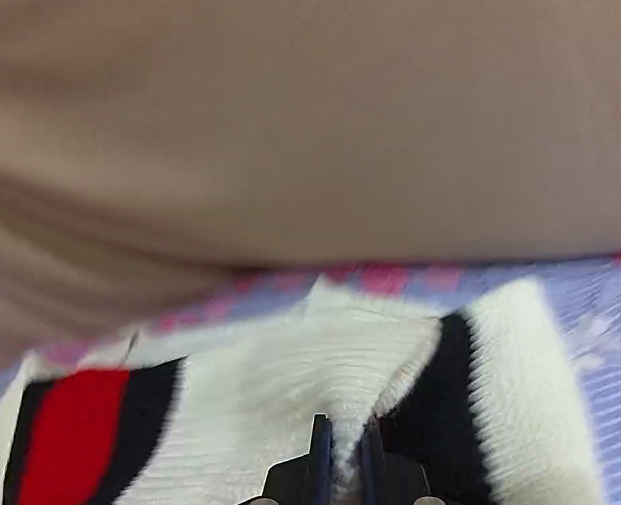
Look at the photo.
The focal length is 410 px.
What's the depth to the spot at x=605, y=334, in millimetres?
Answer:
184 mm
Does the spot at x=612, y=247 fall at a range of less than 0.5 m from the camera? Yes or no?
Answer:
Yes
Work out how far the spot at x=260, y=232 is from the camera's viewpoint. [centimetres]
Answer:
28.8 cm
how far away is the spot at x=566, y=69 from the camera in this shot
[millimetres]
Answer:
179 mm
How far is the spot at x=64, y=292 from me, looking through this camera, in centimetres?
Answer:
39.5 cm
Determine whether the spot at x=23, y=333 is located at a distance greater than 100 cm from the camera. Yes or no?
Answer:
No
